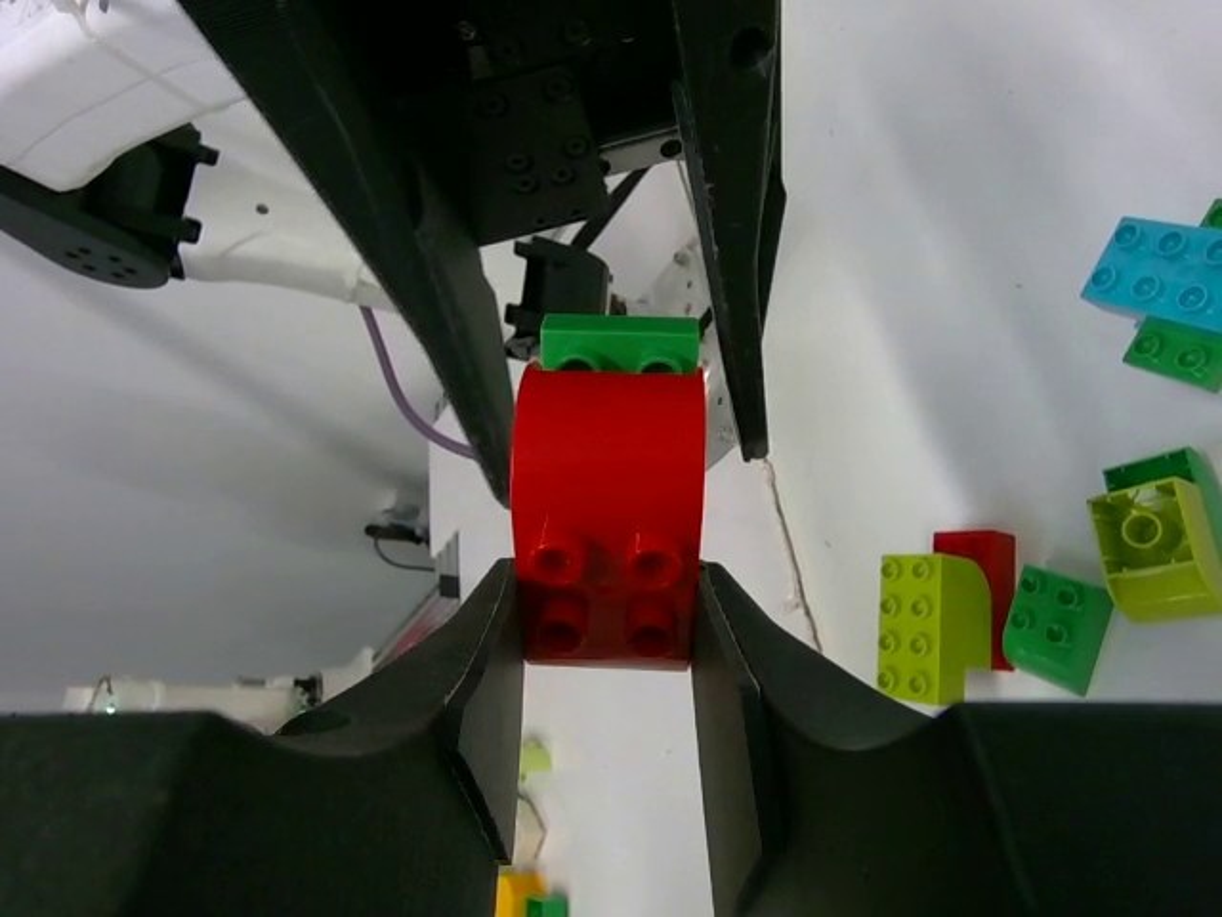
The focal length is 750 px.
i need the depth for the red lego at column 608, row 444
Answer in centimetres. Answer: Close to 12.3 centimetres.
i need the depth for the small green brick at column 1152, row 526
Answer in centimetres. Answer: Close to 27.1 centimetres.
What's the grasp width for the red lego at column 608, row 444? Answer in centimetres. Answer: 3.2 centimetres, roughly.
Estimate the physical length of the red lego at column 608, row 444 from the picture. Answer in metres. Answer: It's about 0.051 metres long.
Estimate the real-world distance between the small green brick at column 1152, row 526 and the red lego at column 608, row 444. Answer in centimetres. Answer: 24.6 centimetres
